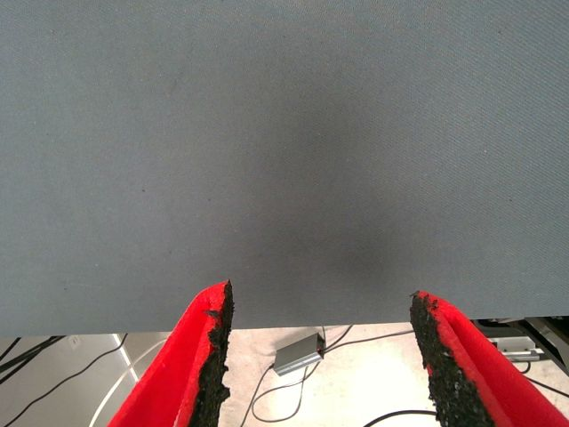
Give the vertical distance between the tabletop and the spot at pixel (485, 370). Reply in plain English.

It's 12.6 centimeters up.

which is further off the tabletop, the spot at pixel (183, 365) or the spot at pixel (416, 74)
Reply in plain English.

The spot at pixel (183, 365) is higher.

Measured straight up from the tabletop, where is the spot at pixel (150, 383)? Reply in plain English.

It's 13.8 centimeters up.

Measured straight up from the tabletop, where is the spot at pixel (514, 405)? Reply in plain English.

It's 13.3 centimeters up.

